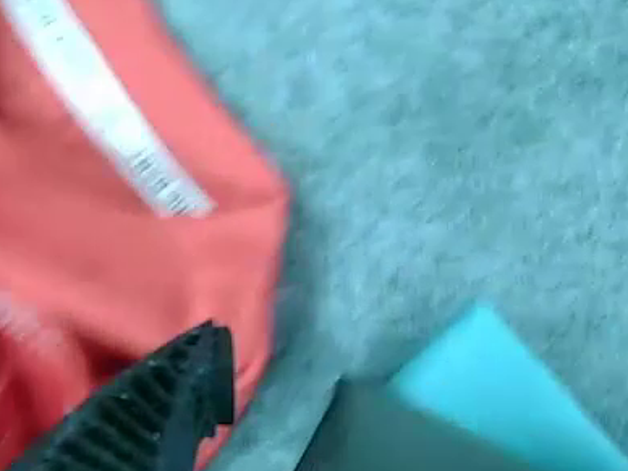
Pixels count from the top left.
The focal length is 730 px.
If I'm looking through this camera, how far away is the point at (376,188) (cm)? Answer: 19.9 cm
What's the camera's distance to the point at (93,306) (cm)? Answer: 19.4 cm
What is the distance between the camera and the point at (475,263) (cm)? Answer: 20.7 cm
